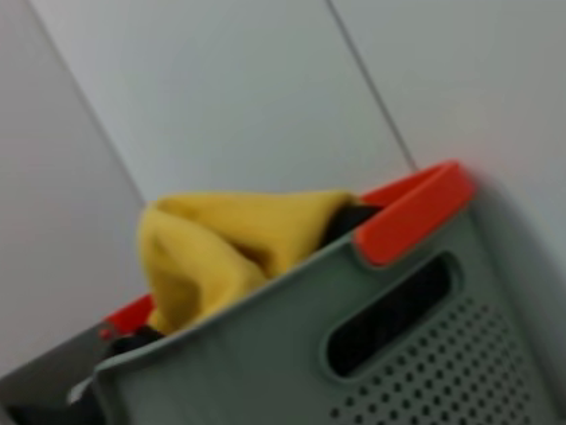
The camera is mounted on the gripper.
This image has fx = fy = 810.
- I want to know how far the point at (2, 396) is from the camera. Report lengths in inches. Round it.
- Depth: 24 in.
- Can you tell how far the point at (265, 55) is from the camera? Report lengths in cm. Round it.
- Depth: 63 cm.
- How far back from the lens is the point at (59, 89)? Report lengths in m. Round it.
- About 0.87 m from the camera.
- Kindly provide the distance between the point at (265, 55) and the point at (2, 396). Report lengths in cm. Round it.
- Looks like 32 cm.
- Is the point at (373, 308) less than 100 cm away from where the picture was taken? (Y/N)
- Y.
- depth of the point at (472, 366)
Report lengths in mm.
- 475 mm from the camera.
